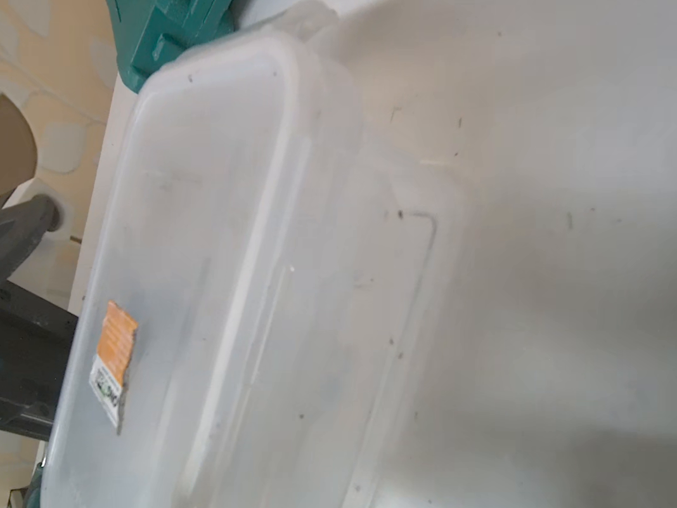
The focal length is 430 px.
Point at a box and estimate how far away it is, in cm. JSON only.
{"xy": [224, 340], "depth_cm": 9.8}
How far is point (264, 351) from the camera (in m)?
0.102
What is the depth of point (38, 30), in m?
0.518
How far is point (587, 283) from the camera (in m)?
0.110
